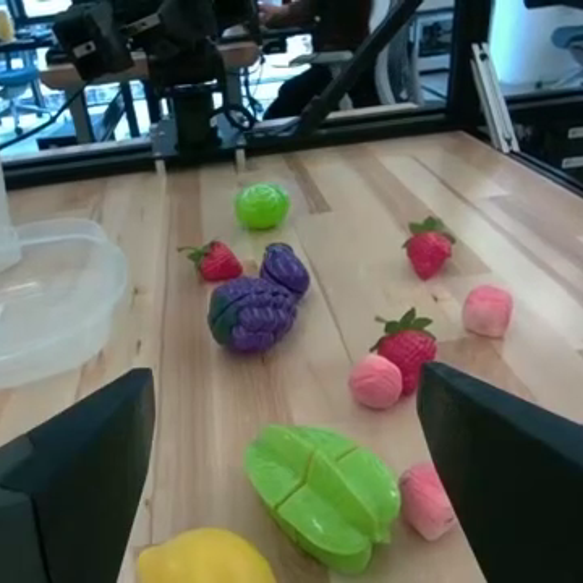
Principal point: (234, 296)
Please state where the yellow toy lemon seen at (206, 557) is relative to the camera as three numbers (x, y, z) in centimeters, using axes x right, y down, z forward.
(-1.0, 9.5, 19.0)
